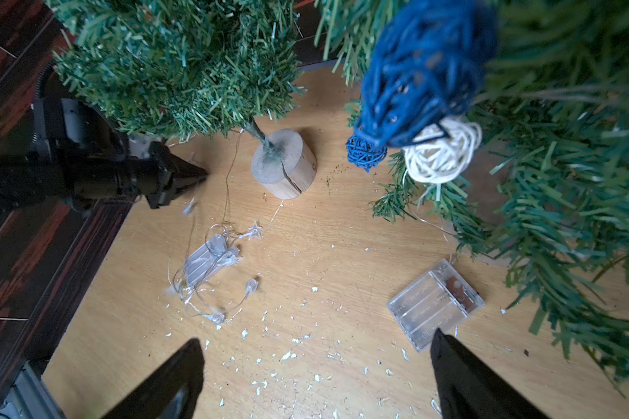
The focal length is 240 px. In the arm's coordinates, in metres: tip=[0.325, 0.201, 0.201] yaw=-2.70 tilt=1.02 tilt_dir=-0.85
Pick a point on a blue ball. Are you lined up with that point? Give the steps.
Blue ball: at (424, 76)
Where the gripper would land, going straight down: (393, 351)
Error right in the picture ~ 0.052 m
Error up in the picture ~ 0.045 m
Picture right, in the arm's axes = (cos(yaw), sin(yaw)) = (cos(-2.70), sin(-2.70)) = (-0.904, -0.427)
Picture up, in the arm's axes = (-sin(yaw), cos(yaw)) = (0.427, -0.904)
Move = error right * picture right + error up * picture up = 0.052 * (-0.904, -0.427) + 0.045 * (0.427, -0.904) = (-0.028, -0.063) m
Goal = tip + move = (0.325, 0.201) + (-0.028, -0.063) = (0.297, 0.138) m
Length of the move = sqrt((-0.028)**2 + (-0.063)**2) = 0.069 m
Lined up (within 0.02 m)? 0.069 >= 0.02, so no
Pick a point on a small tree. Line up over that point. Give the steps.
Small tree: at (182, 67)
Where the gripper would land, going straight down: (393, 351)
Error right in the picture ~ -0.102 m
Error up in the picture ~ 0.187 m
Picture right, in the arm's axes = (cos(yaw), sin(yaw)) = (cos(-2.70), sin(-2.70)) = (-0.904, -0.427)
Picture up, in the arm's axes = (-sin(yaw), cos(yaw)) = (0.427, -0.904)
Move = error right * picture right + error up * picture up = -0.102 * (-0.904, -0.427) + 0.187 * (0.427, -0.904) = (0.172, -0.125) m
Goal = tip + move = (0.325, 0.201) + (0.172, -0.125) = (0.497, 0.076) m
Length of the move = sqrt(0.172**2 + (-0.125)**2) = 0.213 m
Lined up before the move (within 0.02 m)? 0.213 >= 0.02, so no
